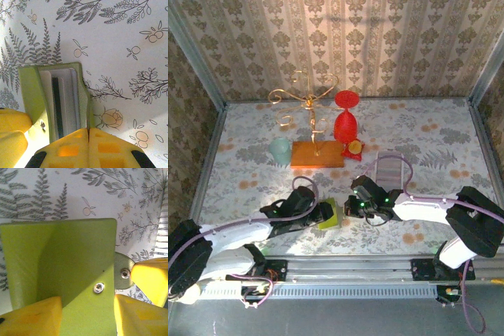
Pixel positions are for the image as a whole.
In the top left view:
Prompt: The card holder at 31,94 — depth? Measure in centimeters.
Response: The camera is 12.8 cm from the card holder at 31,94.

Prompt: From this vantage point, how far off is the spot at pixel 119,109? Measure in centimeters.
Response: It's 10.9 cm away.

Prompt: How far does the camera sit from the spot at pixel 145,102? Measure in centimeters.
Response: It's roughly 9.7 cm from the lens.

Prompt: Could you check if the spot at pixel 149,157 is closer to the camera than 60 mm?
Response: No

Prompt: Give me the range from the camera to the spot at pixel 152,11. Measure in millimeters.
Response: 86 mm, roughly.

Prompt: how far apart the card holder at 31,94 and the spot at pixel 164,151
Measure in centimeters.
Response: That's roughly 11.7 cm.

